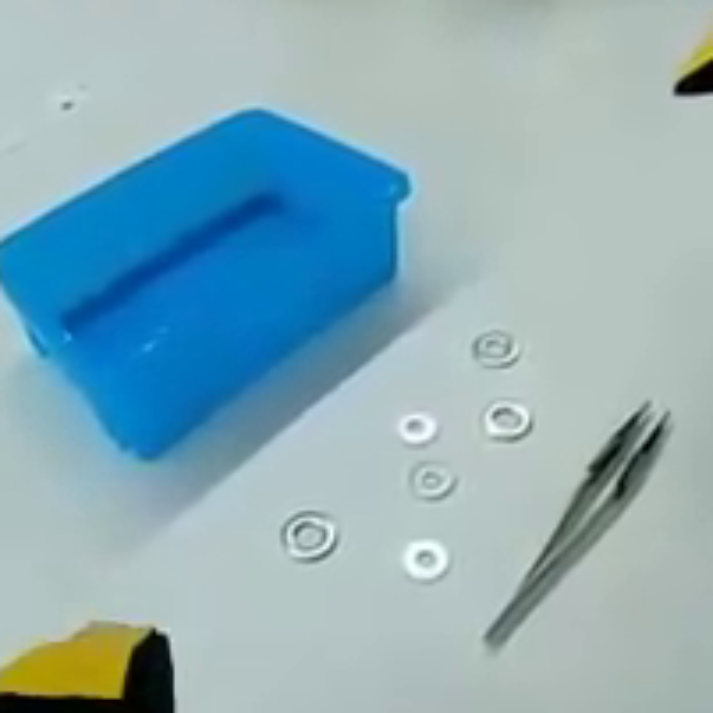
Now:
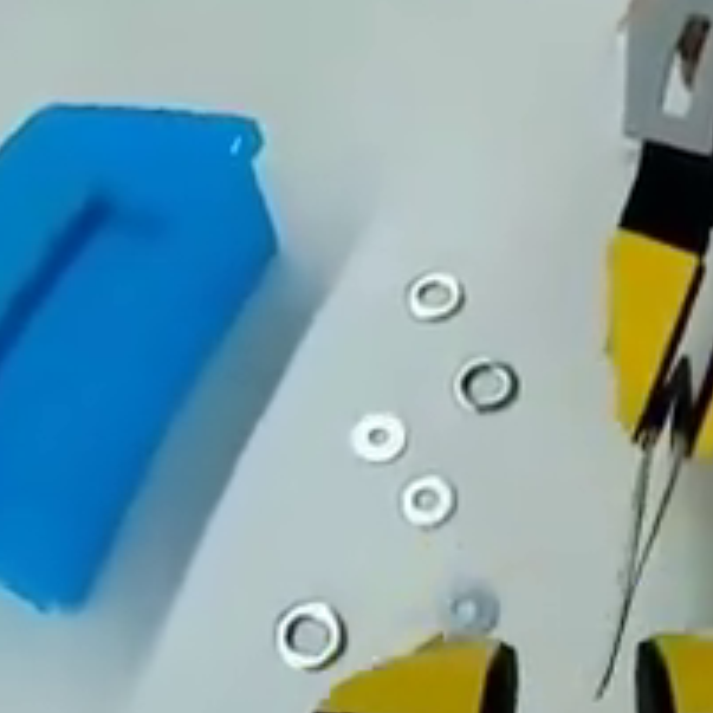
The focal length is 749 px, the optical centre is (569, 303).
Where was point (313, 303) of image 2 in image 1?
[408, 322]
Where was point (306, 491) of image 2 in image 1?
[350, 444]
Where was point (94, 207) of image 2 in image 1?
[267, 196]
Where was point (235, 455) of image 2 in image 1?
[309, 404]
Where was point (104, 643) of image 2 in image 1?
[161, 492]
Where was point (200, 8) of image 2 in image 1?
[399, 72]
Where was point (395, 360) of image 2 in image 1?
[449, 381]
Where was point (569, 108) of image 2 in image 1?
[657, 244]
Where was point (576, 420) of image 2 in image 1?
[561, 464]
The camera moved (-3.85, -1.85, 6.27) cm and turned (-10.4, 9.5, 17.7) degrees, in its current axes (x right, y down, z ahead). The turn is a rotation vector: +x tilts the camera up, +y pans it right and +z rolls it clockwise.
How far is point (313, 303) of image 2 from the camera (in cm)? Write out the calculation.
Match in image 1: (408, 322)
Lens distortion: too large to triangulate
Depth by eye ≈ 24.4 cm
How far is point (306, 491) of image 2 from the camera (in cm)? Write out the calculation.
Match in image 1: (350, 444)
Lens distortion: too large to triangulate
Depth by eye ≈ 19.9 cm
